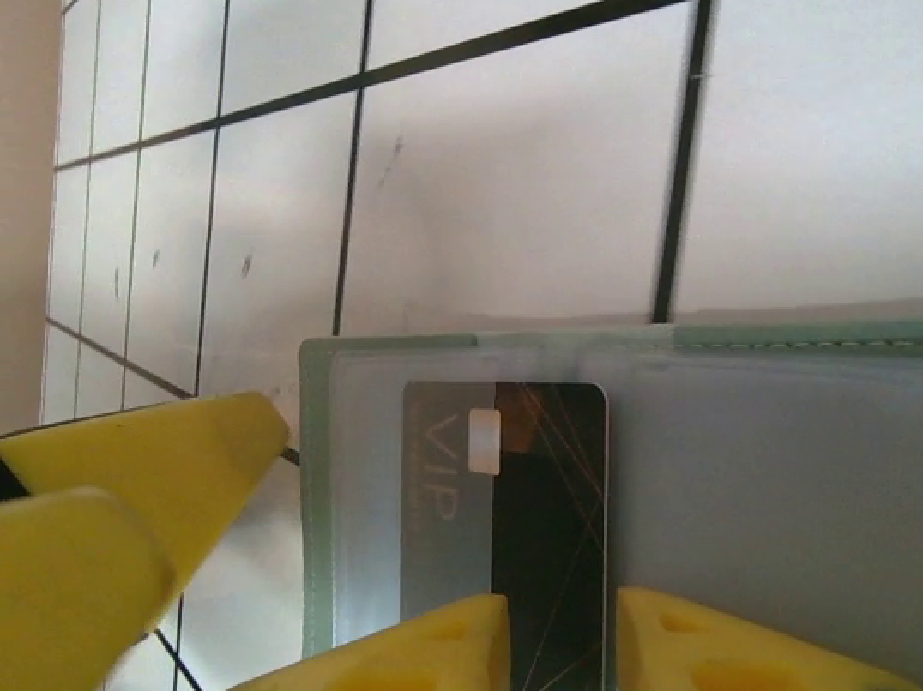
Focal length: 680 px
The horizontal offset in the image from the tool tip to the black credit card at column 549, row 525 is 0.002 metres to the left.
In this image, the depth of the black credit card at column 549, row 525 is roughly 0.108 metres.
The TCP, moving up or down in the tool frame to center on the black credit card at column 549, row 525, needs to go 0.003 metres up.
